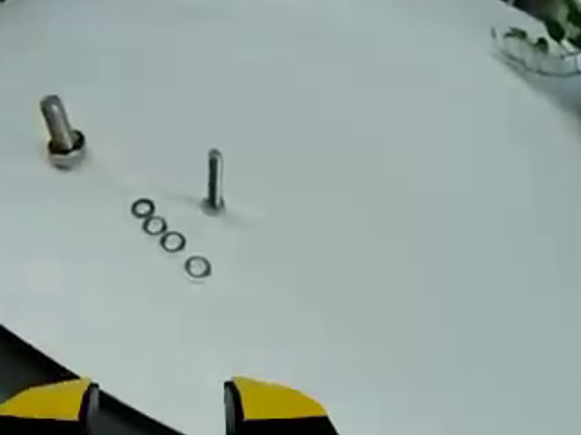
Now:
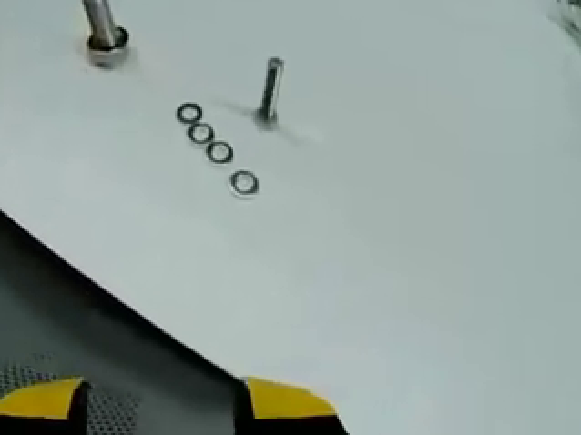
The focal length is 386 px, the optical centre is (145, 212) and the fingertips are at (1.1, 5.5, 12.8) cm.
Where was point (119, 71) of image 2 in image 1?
[77, 172]
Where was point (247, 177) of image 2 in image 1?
[200, 262]
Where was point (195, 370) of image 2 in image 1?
out of view
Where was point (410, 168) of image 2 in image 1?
[356, 232]
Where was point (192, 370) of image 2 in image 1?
out of view
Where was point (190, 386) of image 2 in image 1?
out of view
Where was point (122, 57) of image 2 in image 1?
[80, 158]
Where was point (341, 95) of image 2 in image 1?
[284, 175]
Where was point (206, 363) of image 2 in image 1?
out of view
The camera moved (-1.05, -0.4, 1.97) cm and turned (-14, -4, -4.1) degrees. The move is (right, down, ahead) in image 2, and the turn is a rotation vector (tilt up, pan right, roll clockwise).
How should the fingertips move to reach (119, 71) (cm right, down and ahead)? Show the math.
In image 1: (77, 172)
Lens distortion: small
Corrected for the turn = (77, 172) rotated by (14, 4, 4.1) degrees = (108, 69)
Disparity in x = 108 - 119 = -11 px
Pixels from centre = 108 - 145 = -37 px
Depth = (focal length × move right - pixels from centre × move ahead) / disparity = (386 × (-1.05) - (-37) × 1.97) / (-11) = (-405.3 - (-72.89)) / (-11) = -332.41 / (-11) = 30.2 cm
Right of the camera ≈ -2.1 cm
Down from the camera ≈ -11.5 cm
From the fingertips = (right, down, depth) - fingertips = (-2.1, -11.5, 30.2) - (1.1, 5.5, 12.8) = (-3.2, -17.0, 17.4) cm
Is that point where the fingertips would close? no
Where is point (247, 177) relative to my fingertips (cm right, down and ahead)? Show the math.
In image 1: (200, 262)
Lens distortion: too large to triangulate
Depth ≈ 24.8 cm
Right of the camera ≈ 6.8 cm
Down from the camera ≈ -2.3 cm
From the fingertips = (right, down, depth) - fingertips = (6.8, -2.3, 24.8) - (1.1, 5.5, 12.8) = (5.7, -7.8, 12.0) cm
Is that point where the fingertips would close? no
